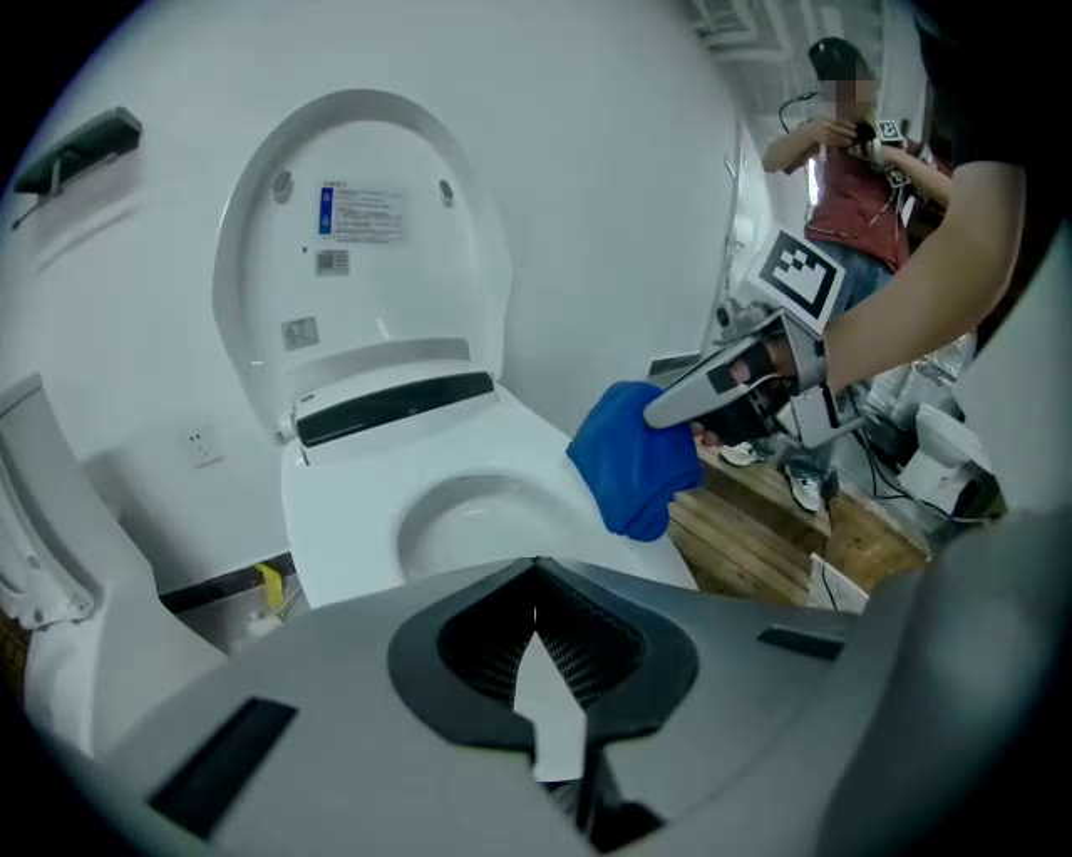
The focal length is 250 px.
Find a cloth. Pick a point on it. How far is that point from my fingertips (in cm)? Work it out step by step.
Where the fingertips would meet: pixel (552, 546), depth ≈ 11.0 cm
Cloth: pixel (633, 462), depth ≈ 20.8 cm
Ahead = object depth − fingertip depth = 20.8 − 11.0 = 9.8 cm
Right of the fingertips ≈ 7.6 cm
Down from the fingertips ≈ -2.5 cm
Distance = √(ahead² + right² + down²) = √(9.8² + 7.6² + (-2.5)²) = 12.7 cm
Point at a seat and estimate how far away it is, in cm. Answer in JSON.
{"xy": [387, 487], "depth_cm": 28.4}
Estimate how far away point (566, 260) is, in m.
0.665
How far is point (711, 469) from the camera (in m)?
0.826
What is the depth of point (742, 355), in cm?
15.2
